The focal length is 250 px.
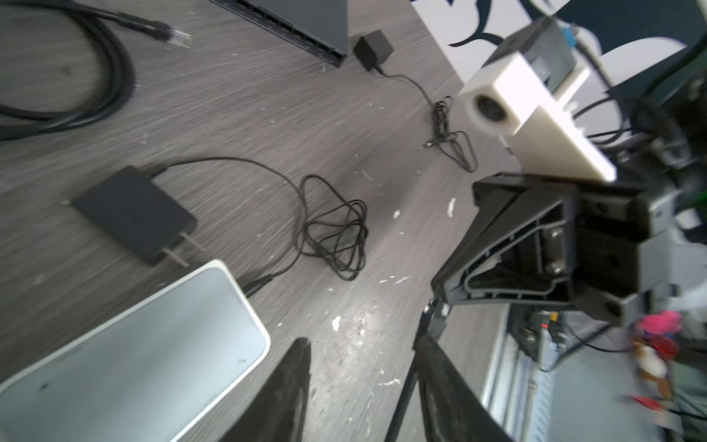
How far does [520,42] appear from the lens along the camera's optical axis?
11.8 centimetres

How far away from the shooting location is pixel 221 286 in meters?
0.162

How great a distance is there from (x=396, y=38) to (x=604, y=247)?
42.1 cm

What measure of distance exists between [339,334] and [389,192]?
0.525 feet

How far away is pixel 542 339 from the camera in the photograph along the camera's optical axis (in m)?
0.356

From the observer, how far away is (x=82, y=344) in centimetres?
12.3

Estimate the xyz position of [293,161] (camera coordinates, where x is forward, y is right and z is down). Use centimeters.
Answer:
(24.5, -6.8, -4.6)

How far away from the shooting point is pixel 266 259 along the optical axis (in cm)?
20.4

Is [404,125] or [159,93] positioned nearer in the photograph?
[159,93]

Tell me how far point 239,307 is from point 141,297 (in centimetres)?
6.0

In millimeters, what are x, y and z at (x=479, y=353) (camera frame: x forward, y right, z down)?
(306, 145, 165)

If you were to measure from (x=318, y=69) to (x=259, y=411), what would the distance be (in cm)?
31.9

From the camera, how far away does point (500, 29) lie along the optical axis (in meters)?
0.497

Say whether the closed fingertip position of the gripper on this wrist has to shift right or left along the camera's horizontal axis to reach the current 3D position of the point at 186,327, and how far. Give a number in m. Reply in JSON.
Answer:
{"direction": "left", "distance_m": 0.103}

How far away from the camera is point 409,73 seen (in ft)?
1.357

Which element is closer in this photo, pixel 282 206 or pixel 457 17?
pixel 282 206

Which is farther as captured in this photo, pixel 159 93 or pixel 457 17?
pixel 457 17

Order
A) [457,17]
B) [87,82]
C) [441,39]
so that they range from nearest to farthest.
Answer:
[87,82] → [457,17] → [441,39]

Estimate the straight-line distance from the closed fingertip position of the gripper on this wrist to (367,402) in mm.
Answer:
158

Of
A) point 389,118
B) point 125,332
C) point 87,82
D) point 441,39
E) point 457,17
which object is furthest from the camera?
point 441,39

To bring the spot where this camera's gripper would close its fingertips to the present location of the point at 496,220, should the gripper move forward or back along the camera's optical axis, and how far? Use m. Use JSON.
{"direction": "forward", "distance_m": 0.054}

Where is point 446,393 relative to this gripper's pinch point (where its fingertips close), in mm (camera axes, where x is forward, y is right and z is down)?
(-28, 23, -5)

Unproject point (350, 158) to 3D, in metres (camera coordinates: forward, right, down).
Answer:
(0.287, -0.013, -0.057)

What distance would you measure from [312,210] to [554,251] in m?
0.187

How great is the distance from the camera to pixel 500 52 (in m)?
0.131

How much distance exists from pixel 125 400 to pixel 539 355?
1.448 ft

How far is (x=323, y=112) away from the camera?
0.285 meters
